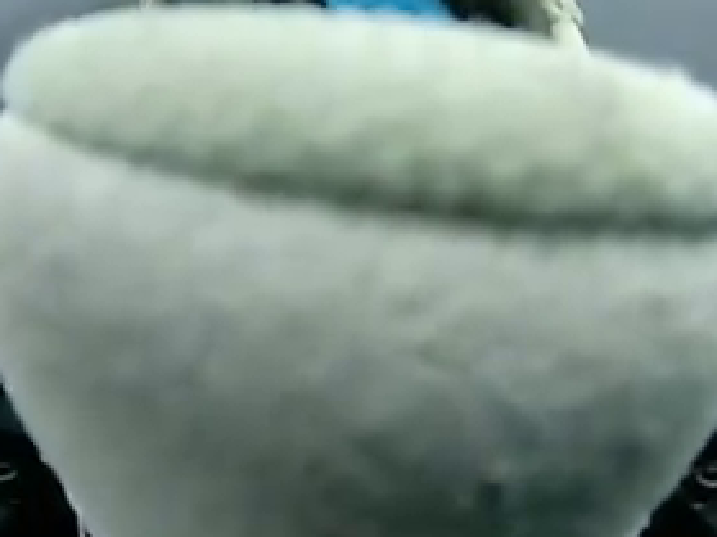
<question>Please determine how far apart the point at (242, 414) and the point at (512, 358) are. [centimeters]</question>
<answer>2.1 cm</answer>
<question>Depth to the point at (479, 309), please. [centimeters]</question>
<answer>4.0 cm</answer>
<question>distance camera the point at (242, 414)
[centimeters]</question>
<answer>4.0 cm</answer>
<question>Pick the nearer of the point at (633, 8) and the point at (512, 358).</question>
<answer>The point at (512, 358)</answer>
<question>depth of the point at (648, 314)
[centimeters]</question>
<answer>4.1 cm</answer>
